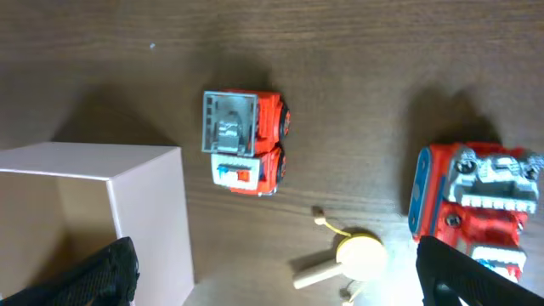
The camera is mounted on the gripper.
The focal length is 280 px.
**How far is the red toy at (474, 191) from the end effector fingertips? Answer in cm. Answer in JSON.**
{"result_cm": 17.9}

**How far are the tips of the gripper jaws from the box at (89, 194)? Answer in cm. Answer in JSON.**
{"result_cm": 34.2}

